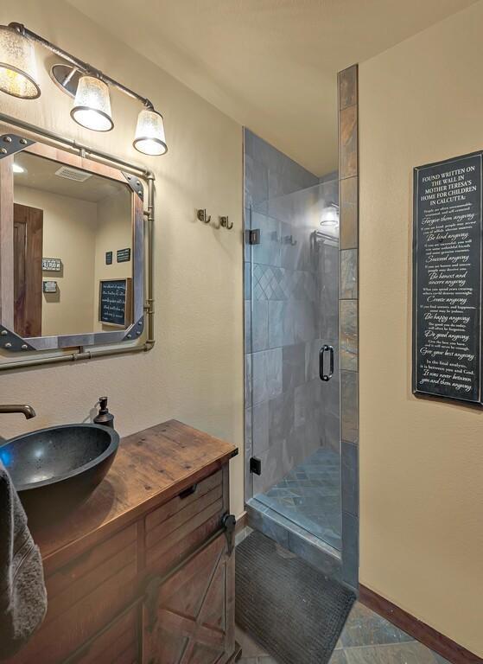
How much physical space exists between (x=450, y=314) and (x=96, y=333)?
1455 millimetres

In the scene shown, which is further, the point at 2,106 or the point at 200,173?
the point at 200,173

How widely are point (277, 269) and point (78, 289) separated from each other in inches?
56.7

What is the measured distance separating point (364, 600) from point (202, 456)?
1185 mm

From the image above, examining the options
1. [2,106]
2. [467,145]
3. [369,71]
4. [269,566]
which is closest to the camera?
[2,106]

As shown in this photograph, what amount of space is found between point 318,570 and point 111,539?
1374 millimetres

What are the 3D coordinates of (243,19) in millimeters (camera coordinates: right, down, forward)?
(7, -1291, 1276)

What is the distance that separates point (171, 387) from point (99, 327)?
1.59 ft

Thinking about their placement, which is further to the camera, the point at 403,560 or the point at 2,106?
the point at 403,560

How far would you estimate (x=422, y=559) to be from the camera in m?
1.36

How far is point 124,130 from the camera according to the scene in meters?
1.35

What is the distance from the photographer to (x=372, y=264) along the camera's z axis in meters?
1.47

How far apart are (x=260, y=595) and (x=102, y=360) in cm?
141

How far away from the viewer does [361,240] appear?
1497 mm

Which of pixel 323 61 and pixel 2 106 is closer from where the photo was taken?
pixel 2 106

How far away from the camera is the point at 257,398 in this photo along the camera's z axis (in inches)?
84.3

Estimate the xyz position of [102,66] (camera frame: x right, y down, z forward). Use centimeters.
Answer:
(-58, -110, 128)

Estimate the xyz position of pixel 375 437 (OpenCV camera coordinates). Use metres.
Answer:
(0.64, 0.50, 1.48)

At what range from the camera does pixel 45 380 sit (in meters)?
1.15

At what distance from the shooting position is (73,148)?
1186 mm

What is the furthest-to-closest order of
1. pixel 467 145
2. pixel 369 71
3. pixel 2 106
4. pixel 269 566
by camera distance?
pixel 269 566 > pixel 369 71 > pixel 467 145 > pixel 2 106

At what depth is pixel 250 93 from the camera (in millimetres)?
1696

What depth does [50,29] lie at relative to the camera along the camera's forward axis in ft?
3.70
